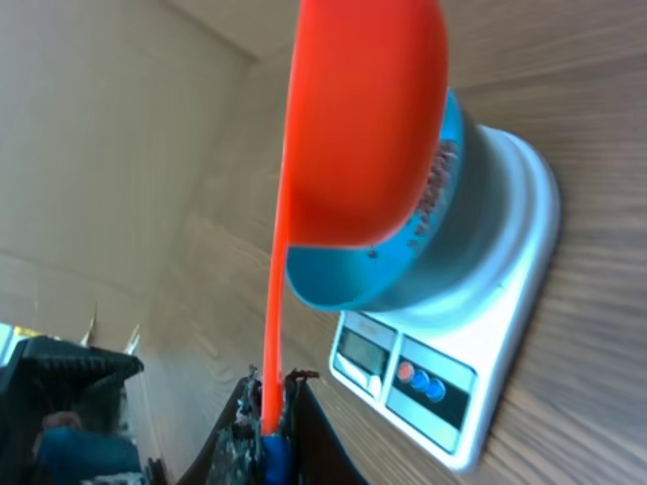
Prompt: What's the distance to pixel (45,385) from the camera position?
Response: 12 in

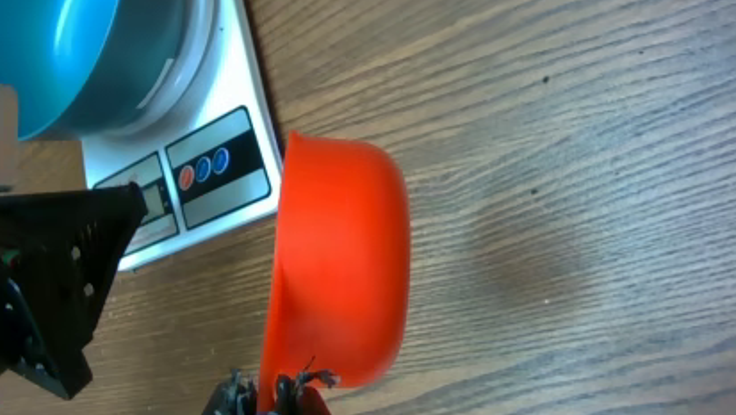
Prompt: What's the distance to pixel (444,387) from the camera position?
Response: 11 in

